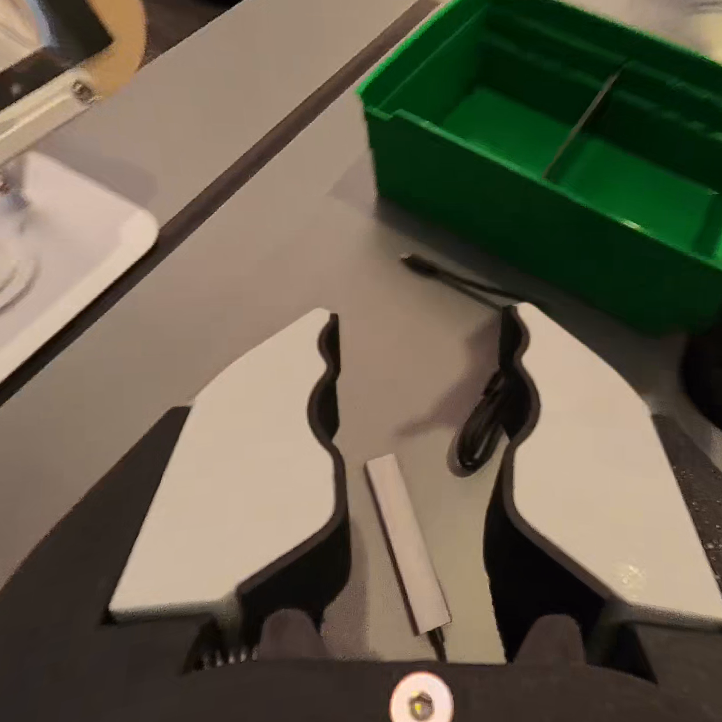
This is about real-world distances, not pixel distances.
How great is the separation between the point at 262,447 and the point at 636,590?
5.8 cm

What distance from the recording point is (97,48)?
31.7 centimetres

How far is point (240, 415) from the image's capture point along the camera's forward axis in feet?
0.308

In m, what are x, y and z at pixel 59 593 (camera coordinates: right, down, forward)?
(-0.035, 0.028, 0.069)

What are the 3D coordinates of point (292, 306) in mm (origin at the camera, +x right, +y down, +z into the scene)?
(-48, -42, 401)

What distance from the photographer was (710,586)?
0.196 ft

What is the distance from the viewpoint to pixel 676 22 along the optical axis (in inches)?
23.91

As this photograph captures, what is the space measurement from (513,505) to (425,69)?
437mm

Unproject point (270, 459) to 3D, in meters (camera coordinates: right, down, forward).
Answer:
(-0.013, 0.015, 0.084)

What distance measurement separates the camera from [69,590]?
6.9 cm

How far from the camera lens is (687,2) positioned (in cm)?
62.7

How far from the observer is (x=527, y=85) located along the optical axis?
0.479 metres

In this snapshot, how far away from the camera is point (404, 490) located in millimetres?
330

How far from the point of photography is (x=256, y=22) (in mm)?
566
